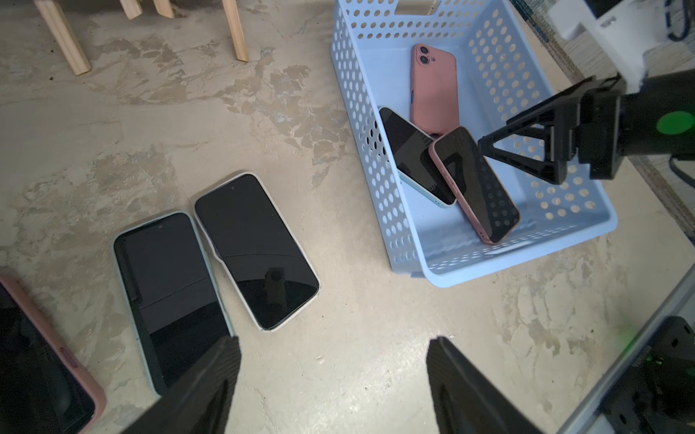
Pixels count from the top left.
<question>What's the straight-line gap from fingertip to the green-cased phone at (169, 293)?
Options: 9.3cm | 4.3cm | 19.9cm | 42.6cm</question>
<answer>19.9cm</answer>
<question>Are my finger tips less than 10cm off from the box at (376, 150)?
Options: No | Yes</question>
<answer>No</answer>
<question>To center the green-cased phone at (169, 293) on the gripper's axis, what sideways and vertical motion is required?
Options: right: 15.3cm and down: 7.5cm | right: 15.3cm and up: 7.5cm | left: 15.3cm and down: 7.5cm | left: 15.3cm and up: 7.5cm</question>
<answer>left: 15.3cm and down: 7.5cm</answer>
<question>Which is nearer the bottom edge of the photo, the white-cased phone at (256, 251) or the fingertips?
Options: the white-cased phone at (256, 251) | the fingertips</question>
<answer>the fingertips</answer>
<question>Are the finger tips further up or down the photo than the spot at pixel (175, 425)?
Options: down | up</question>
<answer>up</answer>
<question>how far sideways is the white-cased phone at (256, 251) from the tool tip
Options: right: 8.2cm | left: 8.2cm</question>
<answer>left: 8.2cm</answer>
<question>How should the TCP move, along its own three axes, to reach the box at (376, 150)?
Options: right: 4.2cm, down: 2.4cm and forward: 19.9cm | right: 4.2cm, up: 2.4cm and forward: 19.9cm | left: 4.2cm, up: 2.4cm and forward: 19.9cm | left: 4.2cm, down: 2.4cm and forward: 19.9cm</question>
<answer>right: 4.2cm, up: 2.4cm and forward: 19.9cm</answer>
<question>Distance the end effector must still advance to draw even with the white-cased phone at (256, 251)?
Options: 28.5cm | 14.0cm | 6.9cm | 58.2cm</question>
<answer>14.0cm</answer>
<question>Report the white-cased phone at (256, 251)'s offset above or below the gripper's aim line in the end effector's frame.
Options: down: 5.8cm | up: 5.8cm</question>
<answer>down: 5.8cm</answer>
